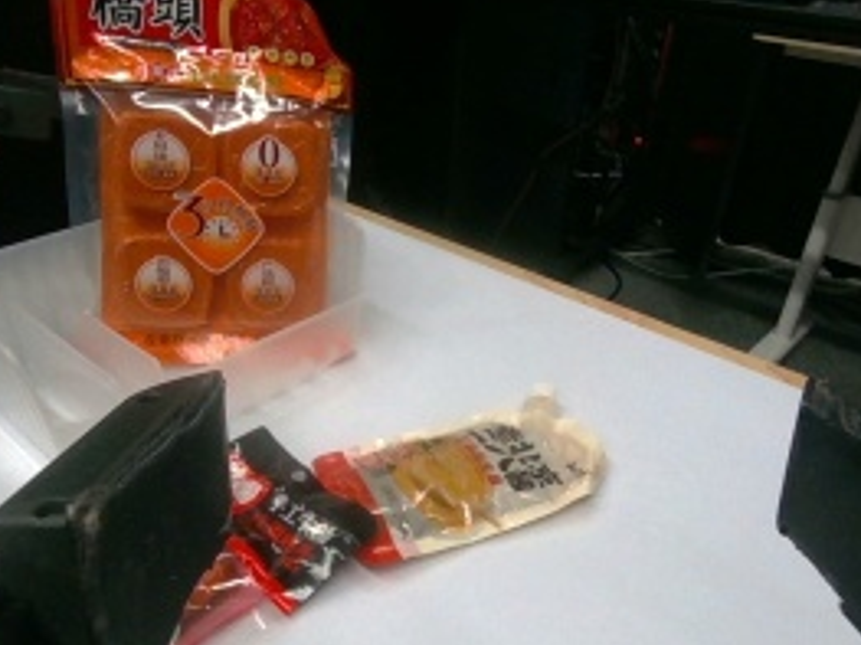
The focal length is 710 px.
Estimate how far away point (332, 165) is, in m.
0.49
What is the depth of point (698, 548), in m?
0.38
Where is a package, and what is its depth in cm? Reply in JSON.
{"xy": [207, 201], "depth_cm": 46.6}
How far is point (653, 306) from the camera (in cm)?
193.3
